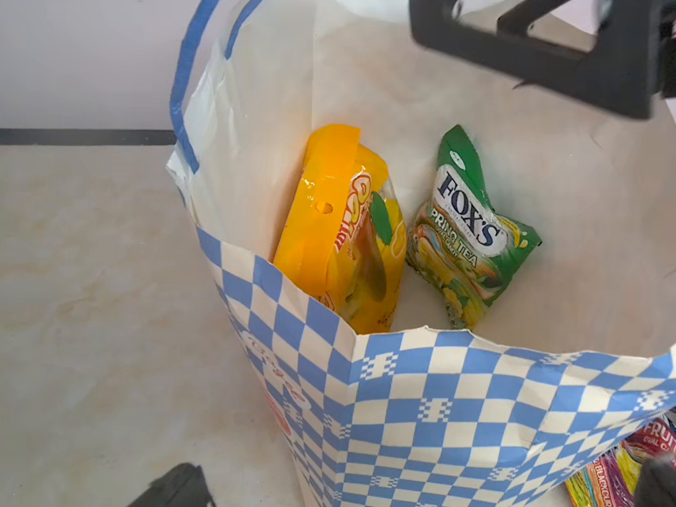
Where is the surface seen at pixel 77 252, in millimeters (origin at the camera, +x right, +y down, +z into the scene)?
(-242, -3, 477)

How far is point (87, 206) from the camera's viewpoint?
511mm

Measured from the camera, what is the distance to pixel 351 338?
0.435 ft

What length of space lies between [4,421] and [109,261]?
0.144 metres

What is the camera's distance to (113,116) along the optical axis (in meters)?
0.592

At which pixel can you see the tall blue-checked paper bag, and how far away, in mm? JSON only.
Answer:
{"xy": [460, 408], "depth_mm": 158}

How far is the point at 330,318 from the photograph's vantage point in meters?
0.136

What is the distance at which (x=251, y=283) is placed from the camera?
147 millimetres

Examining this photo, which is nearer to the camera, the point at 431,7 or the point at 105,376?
the point at 431,7

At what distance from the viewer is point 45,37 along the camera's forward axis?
20.47 inches

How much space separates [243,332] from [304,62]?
0.213 metres

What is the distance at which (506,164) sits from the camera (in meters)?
0.366

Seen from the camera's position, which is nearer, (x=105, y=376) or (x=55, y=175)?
(x=105, y=376)

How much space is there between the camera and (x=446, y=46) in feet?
0.441

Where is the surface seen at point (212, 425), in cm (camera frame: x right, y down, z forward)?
(-9.5, 12.8, 38.4)

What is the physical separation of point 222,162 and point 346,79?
0.158 m

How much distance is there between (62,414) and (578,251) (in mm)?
408

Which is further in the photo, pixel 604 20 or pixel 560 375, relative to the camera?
pixel 560 375

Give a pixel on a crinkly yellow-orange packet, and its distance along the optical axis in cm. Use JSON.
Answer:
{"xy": [336, 229], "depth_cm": 33.7}
